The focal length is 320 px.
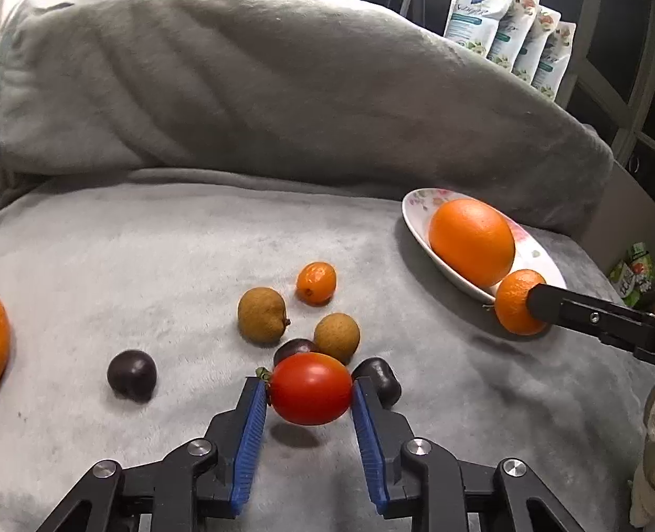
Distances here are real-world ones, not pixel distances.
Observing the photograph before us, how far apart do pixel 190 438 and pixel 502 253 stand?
0.753ft

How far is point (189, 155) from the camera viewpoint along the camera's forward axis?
273 mm

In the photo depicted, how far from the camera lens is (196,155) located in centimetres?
27.5

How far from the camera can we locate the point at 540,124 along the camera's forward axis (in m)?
0.318

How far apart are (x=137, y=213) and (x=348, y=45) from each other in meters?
0.225

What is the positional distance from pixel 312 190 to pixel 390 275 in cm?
13.0

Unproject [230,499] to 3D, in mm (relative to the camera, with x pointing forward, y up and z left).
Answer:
(58, -54, 22)

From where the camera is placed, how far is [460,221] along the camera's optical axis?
0.740 feet

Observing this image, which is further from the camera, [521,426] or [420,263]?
[420,263]

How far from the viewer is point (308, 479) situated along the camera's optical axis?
11.5 cm

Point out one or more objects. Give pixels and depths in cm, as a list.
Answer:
- red tomato (312, 387): 11.0 cm
- small kumquat (316, 284): 19.3 cm
- rolled grey blanket (263, 85): 24.0 cm

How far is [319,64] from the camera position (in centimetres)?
23.5

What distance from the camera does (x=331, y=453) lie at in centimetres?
12.7

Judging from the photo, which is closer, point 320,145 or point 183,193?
point 183,193

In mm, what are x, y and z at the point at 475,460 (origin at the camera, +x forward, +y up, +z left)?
(133, -99, -80)

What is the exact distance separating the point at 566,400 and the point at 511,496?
19.0 centimetres

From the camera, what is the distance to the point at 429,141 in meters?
0.302
